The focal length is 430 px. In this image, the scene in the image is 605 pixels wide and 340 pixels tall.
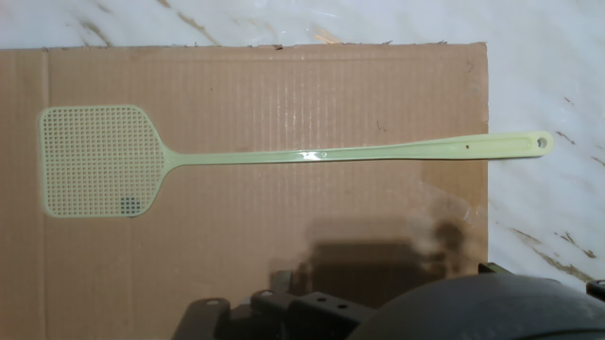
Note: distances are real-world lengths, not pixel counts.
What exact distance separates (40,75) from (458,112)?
16.20 inches

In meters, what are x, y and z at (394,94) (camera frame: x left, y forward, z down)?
(-0.084, 0.419, -0.075)

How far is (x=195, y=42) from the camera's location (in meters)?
0.42

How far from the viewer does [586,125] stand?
0.42m

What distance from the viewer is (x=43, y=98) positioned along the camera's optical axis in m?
0.42

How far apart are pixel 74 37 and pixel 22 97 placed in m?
0.08

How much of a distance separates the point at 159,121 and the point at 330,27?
0.629ft

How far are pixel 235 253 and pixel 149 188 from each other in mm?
106

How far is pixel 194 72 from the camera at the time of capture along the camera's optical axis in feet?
1.38

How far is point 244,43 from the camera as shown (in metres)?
0.42

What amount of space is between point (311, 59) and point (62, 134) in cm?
25.5

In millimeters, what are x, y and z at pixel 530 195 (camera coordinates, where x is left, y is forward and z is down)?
(-219, 424, 23)

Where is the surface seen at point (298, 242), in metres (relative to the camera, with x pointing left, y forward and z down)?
(0.010, 0.423, 0.070)

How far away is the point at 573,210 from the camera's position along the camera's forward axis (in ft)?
1.39

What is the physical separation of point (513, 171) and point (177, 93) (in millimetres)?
340

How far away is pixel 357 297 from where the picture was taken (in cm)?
42.5

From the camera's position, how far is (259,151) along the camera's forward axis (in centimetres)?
42.1

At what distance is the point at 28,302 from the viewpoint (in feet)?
1.40
